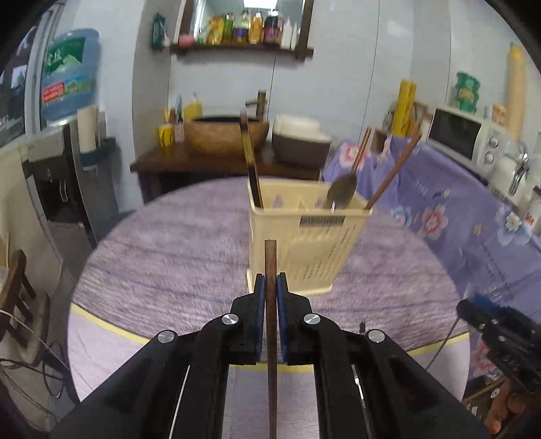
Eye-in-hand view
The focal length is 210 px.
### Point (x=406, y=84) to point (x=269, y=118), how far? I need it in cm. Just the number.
84.4

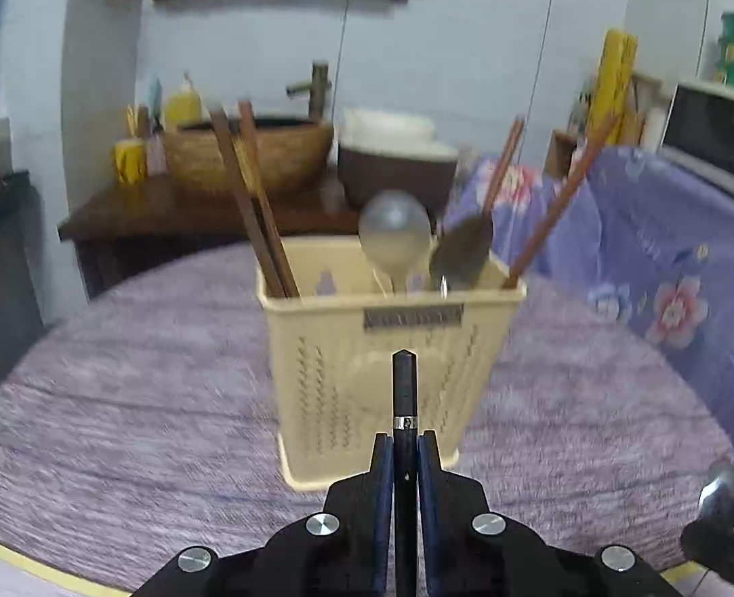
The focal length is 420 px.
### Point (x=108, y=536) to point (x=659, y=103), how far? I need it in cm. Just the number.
135.2

